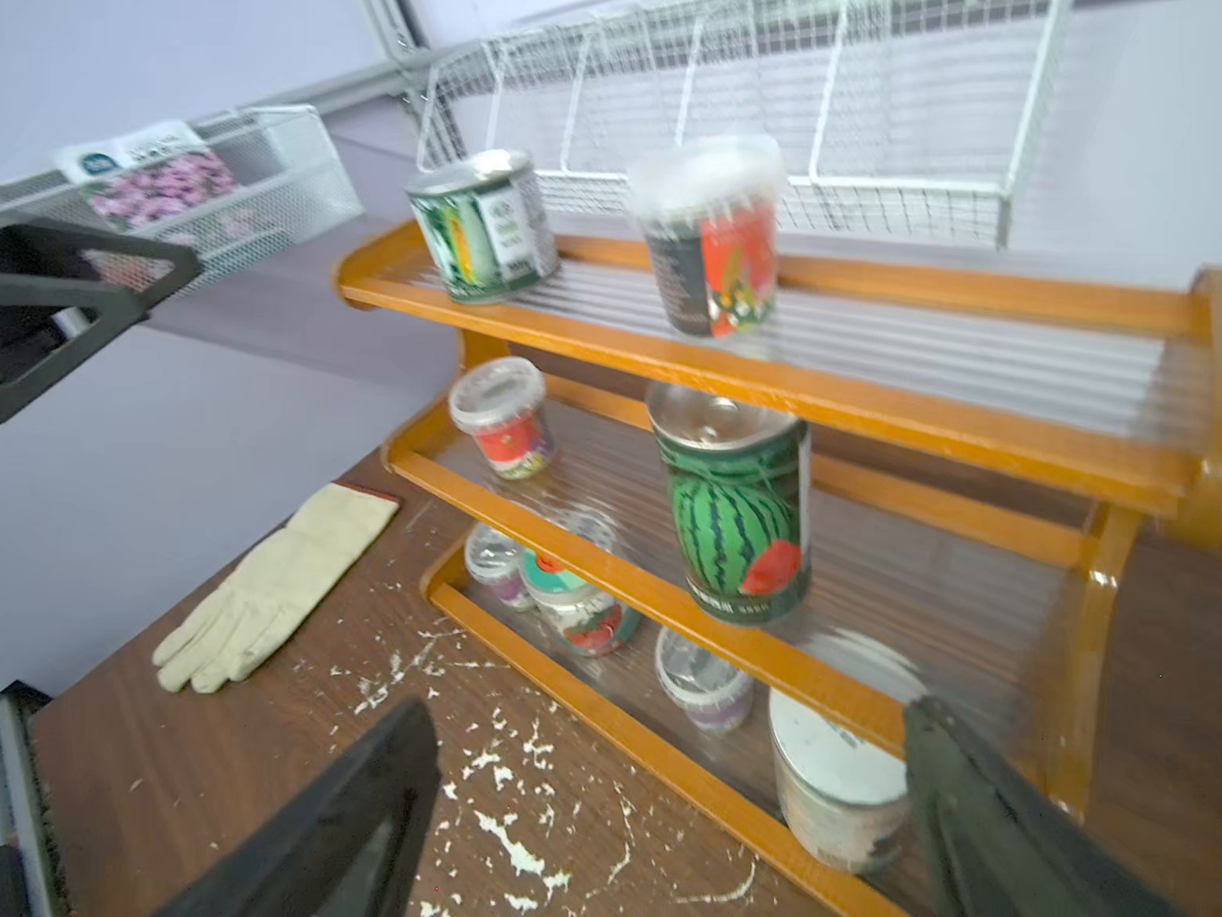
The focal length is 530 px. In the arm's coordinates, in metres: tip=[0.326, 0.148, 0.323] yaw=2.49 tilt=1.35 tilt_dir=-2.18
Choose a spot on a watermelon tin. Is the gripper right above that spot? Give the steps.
Watermelon tin: pixel (736, 451)
Going straight down, the gripper lands: below the picture
Gap right in the picture ≈ 0.019 m
Gap up in the picture ≈ 0.120 m
Picture right, in the arm's axes = (cos(yaw), sin(yaw)) = (cos(2.49), sin(2.49)) = (-0.795, 0.606)
Picture up, in the arm's axes = (-sin(yaw), cos(yaw)) = (-0.606, -0.795)
Move = gap right * picture right + gap up * picture up = 0.019 * (-0.795, 0.606) + 0.120 * (-0.606, -0.795) = (-0.088, -0.084) m
Goal = tip + move = (0.326, 0.148) + (-0.088, -0.084) = (0.238, 0.064) m
Length of the move = sqrt((-0.088)^2 + (-0.084)^2) = 0.122 m
Lined up (within 0.02 m)? 0.122 >= 0.02, so no
